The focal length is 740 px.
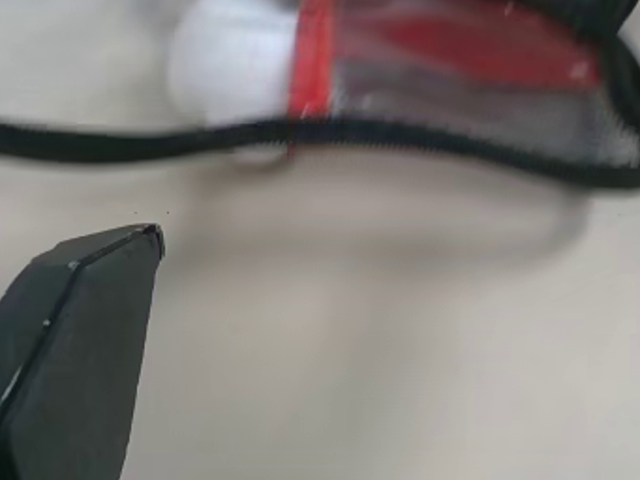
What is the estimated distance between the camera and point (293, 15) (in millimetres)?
236

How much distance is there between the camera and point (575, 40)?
0.870 ft

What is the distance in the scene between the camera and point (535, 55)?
0.255m

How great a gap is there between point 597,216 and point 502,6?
0.316 feet

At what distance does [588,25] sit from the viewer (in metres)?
0.271

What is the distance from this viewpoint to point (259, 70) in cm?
22.9

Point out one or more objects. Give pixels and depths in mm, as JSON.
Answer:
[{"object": "white ball", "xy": [228, 44], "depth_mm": 235}]

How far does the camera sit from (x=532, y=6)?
279 millimetres

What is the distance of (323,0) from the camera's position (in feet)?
0.833

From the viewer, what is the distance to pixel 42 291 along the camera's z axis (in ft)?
0.243

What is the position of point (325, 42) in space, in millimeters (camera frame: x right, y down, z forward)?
(2, -62, 228)

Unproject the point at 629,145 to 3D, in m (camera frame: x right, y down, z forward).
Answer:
(0.097, -0.030, 0.226)
